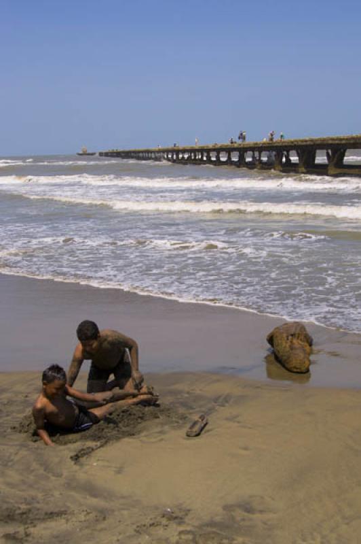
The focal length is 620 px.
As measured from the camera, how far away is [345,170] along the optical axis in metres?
31.0

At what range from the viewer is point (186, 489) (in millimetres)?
3357

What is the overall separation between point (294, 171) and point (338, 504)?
112ft

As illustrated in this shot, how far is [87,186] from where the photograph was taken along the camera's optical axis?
3181cm

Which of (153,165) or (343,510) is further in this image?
(153,165)

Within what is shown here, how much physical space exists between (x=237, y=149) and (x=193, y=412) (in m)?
39.9

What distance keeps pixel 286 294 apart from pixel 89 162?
61.8 m

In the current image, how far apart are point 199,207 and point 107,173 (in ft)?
82.9

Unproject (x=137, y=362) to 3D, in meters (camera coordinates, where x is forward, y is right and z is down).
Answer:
(4.65, -0.32, 0.68)

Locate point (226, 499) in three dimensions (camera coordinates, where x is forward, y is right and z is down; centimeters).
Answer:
(324, 24, 119)

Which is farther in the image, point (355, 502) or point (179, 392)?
point (179, 392)

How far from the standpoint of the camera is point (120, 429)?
13.8 ft

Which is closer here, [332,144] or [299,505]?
[299,505]

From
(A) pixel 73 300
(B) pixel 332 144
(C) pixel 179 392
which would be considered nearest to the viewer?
(C) pixel 179 392

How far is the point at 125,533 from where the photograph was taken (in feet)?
9.64

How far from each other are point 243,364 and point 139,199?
59.5ft

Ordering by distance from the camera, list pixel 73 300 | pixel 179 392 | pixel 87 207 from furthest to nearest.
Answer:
pixel 87 207 > pixel 73 300 > pixel 179 392

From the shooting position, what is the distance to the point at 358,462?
3619mm

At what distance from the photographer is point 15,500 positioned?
325 cm

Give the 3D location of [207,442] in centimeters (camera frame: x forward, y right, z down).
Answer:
(394, 17, 108)

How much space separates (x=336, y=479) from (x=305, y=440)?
0.52 m

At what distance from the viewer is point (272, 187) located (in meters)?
28.3

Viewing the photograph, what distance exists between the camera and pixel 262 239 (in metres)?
12.8
